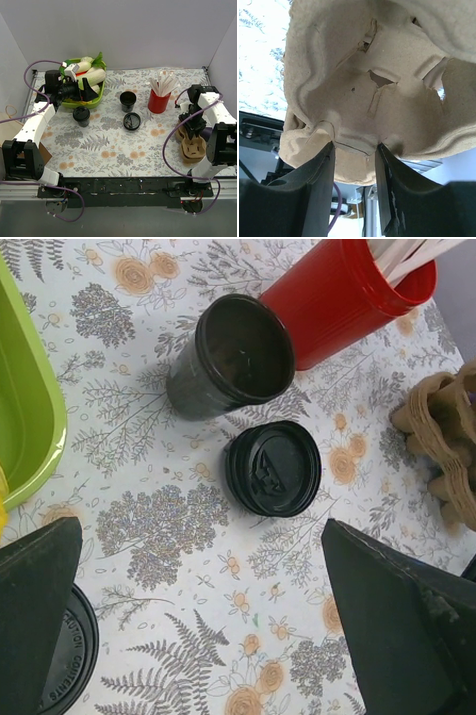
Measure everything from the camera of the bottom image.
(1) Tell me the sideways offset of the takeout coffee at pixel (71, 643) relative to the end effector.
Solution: Left by 73 mm
